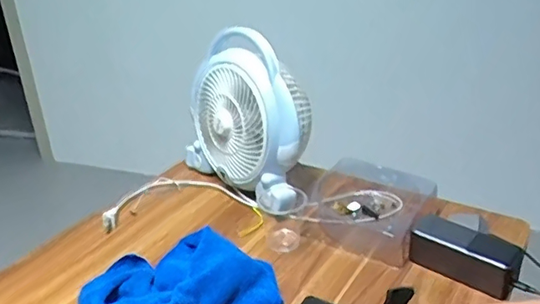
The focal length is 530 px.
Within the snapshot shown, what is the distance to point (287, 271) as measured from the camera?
713 mm

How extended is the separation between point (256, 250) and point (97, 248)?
0.761 feet

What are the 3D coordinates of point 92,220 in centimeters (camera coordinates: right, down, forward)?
(-28.3, 10.8, 83.8)

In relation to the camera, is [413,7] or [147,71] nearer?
[413,7]

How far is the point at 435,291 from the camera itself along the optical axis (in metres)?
0.66

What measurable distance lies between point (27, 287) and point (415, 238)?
1.696 feet

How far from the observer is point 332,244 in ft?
2.49

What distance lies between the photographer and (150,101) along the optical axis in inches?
83.07

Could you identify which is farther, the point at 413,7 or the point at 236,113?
the point at 236,113

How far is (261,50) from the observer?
809mm

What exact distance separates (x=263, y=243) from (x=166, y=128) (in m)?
1.48

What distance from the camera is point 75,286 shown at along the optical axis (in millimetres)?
694

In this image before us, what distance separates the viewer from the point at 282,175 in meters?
0.81

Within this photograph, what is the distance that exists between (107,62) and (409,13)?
63.99 inches

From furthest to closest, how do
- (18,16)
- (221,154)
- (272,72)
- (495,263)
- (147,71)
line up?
(18,16)
(147,71)
(221,154)
(272,72)
(495,263)

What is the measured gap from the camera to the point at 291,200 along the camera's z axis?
2.609 ft

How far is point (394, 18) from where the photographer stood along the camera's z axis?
824 mm

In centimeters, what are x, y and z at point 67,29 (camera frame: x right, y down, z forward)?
(-85.0, -51.4, 220.9)

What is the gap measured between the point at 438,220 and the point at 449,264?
0.06 m

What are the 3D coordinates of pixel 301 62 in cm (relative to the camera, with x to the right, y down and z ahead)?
(7.8, -22.3, 130.6)

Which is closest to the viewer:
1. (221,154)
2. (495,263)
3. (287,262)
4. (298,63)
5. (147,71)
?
(495,263)

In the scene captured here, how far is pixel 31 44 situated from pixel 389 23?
2110 millimetres

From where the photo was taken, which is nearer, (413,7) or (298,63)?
(413,7)
